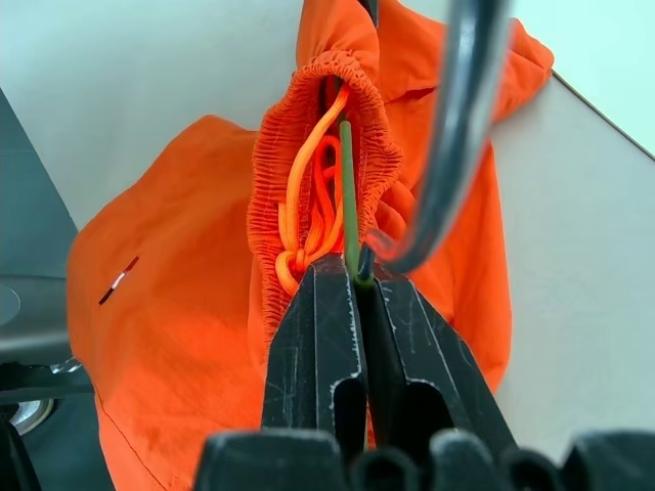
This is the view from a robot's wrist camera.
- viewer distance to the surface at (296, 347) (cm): 6.5
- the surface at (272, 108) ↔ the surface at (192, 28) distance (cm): 28.2
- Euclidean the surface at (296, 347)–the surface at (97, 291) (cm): 21.3
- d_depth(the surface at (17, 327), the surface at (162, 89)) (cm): 5.7
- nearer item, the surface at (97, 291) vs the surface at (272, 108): surface at (272, 108)
